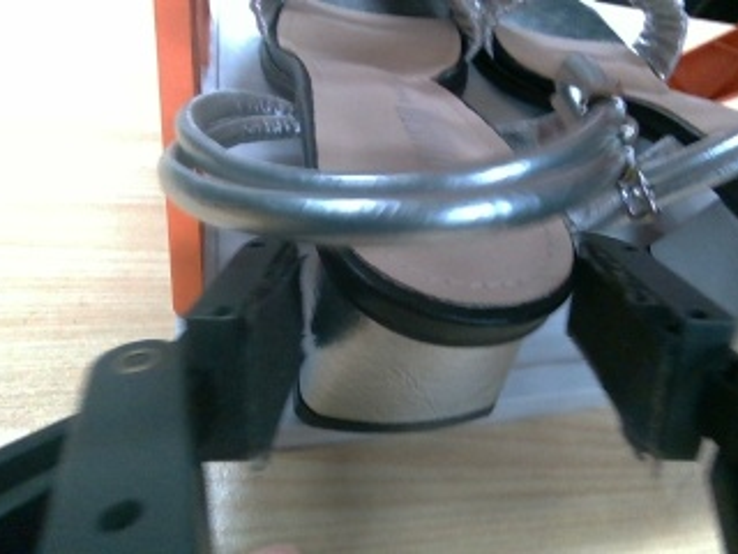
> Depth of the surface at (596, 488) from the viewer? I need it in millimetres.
about 129 millimetres
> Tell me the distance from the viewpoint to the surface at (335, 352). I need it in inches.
about 3.5 inches
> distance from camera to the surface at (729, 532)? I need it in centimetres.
about 6.5 centimetres
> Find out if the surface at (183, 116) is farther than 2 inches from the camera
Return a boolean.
true
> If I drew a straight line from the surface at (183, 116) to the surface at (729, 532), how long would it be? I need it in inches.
about 4.2 inches
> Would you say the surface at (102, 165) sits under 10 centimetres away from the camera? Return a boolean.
false
